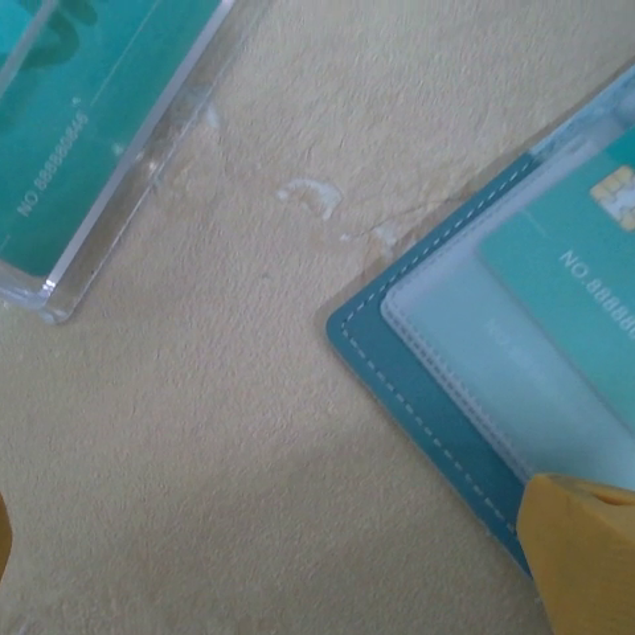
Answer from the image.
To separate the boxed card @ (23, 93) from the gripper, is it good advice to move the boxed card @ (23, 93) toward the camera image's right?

no

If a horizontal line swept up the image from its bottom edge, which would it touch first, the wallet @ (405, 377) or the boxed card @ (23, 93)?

the wallet

